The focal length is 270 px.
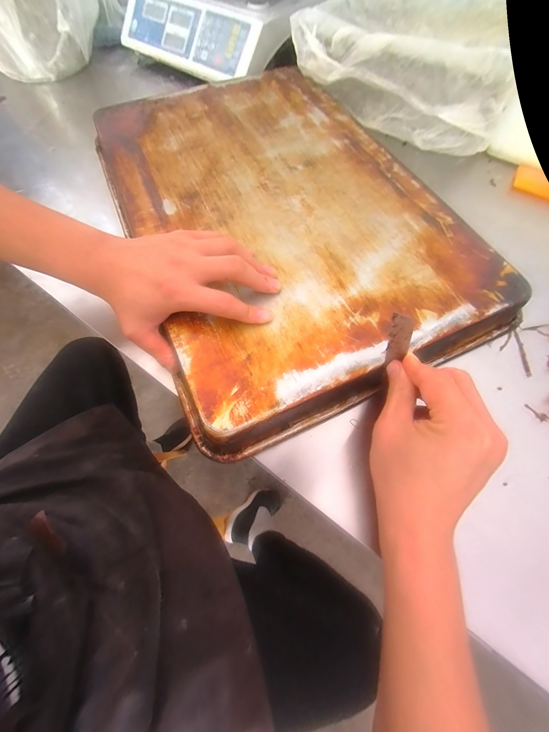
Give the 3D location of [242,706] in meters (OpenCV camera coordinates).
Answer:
(-0.038, 0.412, 0.323)

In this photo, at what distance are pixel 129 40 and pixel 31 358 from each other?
122.4 cm

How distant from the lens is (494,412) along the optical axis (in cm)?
27.3

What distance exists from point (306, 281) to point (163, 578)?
18.38 inches

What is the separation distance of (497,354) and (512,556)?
198mm

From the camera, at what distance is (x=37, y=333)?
49.68 inches

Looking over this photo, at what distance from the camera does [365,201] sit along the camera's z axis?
33.5 centimetres

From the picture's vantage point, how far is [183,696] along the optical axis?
0.322m

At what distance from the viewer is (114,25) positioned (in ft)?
1.990

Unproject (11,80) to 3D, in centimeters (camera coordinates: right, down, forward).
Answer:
(-56.5, -61.3, 57.2)

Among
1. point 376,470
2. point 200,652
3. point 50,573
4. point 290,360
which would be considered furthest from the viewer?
point 200,652

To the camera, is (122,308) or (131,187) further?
(131,187)

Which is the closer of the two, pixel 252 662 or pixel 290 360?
pixel 290 360

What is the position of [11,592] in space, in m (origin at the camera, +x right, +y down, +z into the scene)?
(-0.284, 0.245, 0.288)

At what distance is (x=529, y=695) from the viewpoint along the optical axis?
2.438 feet

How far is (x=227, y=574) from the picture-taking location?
1.330 ft

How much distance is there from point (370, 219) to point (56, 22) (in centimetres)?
73.1

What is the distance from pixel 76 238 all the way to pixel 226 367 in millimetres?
184

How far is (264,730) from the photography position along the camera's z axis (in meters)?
0.316

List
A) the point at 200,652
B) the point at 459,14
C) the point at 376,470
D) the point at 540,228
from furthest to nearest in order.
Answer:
the point at 459,14 → the point at 540,228 → the point at 200,652 → the point at 376,470

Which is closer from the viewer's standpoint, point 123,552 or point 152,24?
point 123,552

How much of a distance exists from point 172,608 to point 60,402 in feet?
1.395

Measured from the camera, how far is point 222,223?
321mm
